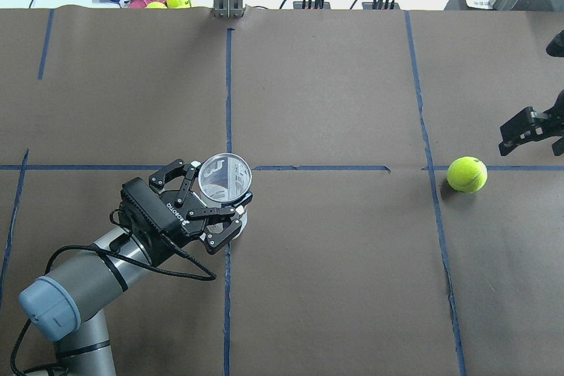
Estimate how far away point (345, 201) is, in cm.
87.4
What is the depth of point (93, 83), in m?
0.964
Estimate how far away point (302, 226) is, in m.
0.854
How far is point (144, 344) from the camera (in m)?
0.776
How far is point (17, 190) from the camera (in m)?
0.872
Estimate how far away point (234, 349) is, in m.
0.777
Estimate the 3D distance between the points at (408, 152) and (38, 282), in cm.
71.8
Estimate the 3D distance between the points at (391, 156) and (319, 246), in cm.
24.4
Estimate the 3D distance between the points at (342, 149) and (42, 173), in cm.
59.3
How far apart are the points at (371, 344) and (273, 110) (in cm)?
49.3
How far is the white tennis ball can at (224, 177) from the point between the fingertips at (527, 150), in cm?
49.2
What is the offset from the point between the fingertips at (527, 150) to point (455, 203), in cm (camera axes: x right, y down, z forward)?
-5.3, 8.1, 13.3
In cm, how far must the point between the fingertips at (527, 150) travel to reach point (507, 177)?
16.8
